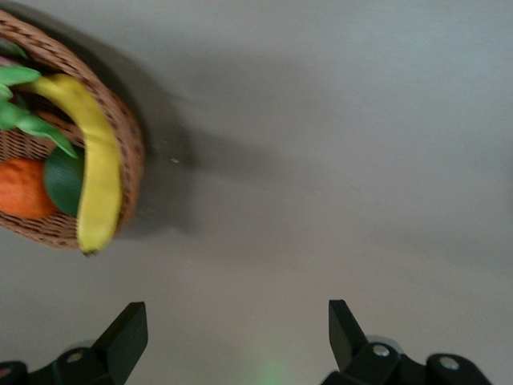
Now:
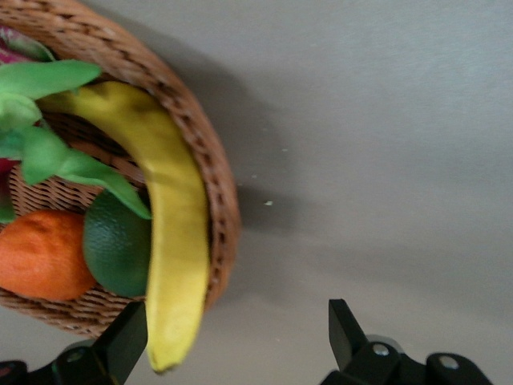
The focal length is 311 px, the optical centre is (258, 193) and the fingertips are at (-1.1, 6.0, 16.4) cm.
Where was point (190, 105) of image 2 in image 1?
[102, 93]
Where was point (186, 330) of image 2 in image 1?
[103, 229]
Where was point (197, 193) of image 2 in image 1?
[112, 147]
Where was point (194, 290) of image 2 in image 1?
[110, 207]
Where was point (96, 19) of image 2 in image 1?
[45, 39]
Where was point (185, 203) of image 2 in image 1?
[105, 153]
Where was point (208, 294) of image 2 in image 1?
[123, 214]
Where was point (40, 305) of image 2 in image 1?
[18, 224]
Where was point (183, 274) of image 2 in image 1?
[103, 196]
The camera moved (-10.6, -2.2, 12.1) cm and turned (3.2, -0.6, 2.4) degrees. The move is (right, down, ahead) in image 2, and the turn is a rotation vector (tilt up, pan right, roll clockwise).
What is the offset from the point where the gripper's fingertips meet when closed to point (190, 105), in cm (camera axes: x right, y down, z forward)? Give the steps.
Match in image 1: (102, 93)
Lens distortion: small
Without the rotation = (102, 93) rotated by (-3.2, 0.6, -2.4) degrees = (105, 119)
Shift in x = 105 - 190 = -85 px
Pixels from centre = 105 - 258 = -153 px
Depth = (focal length * move right - pixels from centre * move ahead) / shift = (311 * (-10.6) - (-153) * 12.1) / (-85) = (-3296.6 - (-1851.3)) / (-85) = -1445.3 / (-85) = 17.0 cm
Right of the camera = (x - centre x) * depth / focal length = (190 - 258) * 17.0 / 311 = -3.7 cm
Down from the camera = (y - centre y) * depth / focal length = (105 - 193) * 17.0 / 311 = -4.8 cm
From the fingertips = (right, down, depth) - fingertips = (-3.7, -4.8, 17.0) - (-1.1, 6.0, 16.4) = (-2.6, -10.8, 0.6) cm
Between the fingers? no
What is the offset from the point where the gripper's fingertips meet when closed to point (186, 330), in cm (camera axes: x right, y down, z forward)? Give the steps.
Match in image 1: (103, 229)
Lens distortion: small
Without the rotation = (103, 229) rotated by (-3.2, 0.6, -2.4) degrees = (108, 253)
Shift in x = 108 - 186 = -78 px
Pixels from centre = 108 - 258 = -150 px
Depth = (focal length * move right - pixels from centre * move ahead) / shift = (311 * (-10.6) - (-150) * 12.1) / (-78) = (-3296.6 - (-1815)) / (-78) = -1481.6 / (-78) = 19.0 cm
Right of the camera = (x - centre x) * depth / focal length = (186 - 258) * 19.0 / 311 = -4.4 cm
Down from the camera = (y - centre y) * depth / focal length = (330 - 193) * 19.0 / 311 = 8.4 cm
From the fingertips = (right, down, depth) - fingertips = (-4.4, 8.4, 19.0) - (-1.1, 6.0, 16.4) = (-3.3, 2.4, 2.6) cm
Between the fingers? no
